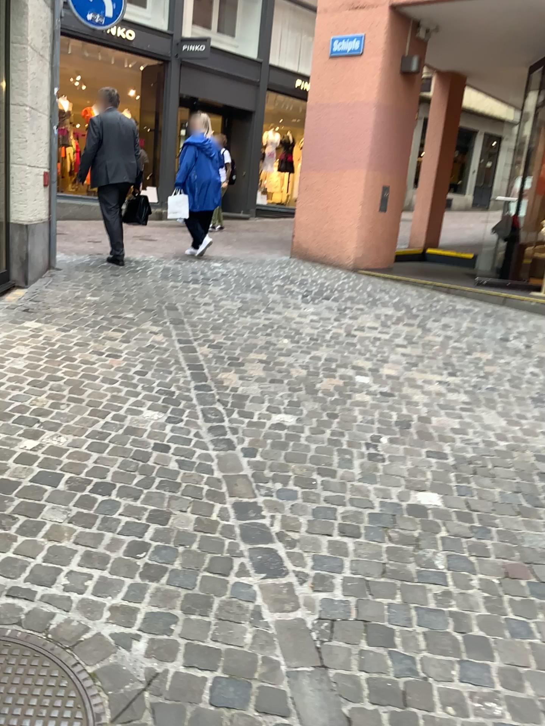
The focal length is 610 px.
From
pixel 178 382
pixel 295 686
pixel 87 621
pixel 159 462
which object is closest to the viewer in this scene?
pixel 295 686

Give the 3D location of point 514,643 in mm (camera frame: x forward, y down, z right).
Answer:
(1847, 879, 737)

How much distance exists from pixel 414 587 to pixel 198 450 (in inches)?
45.8

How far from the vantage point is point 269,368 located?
12.9 ft

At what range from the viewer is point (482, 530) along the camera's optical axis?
2396mm

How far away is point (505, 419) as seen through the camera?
3.43m

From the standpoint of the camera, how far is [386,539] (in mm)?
2311

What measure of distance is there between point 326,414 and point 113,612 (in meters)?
1.75

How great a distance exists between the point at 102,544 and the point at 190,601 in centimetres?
40

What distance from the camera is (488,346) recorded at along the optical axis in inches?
189

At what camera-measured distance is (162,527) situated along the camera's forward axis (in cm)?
223

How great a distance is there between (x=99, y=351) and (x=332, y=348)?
1634 millimetres

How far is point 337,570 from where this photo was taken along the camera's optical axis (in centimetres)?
212

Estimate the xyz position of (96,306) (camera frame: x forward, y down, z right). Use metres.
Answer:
(4.84, -0.39, -1.39)

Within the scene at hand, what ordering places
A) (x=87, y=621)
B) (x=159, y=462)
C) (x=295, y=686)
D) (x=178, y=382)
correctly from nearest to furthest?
(x=295, y=686) < (x=87, y=621) < (x=159, y=462) < (x=178, y=382)

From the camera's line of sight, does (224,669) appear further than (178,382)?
No

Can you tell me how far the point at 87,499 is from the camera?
2.32 metres

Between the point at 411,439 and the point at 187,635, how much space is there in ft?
5.59

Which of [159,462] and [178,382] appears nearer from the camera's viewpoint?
[159,462]

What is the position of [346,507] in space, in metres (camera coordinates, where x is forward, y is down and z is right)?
(2.49, 0.63, 0.31)

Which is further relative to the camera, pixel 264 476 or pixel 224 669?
pixel 264 476

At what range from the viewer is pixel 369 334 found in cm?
483

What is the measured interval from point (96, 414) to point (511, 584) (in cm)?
198
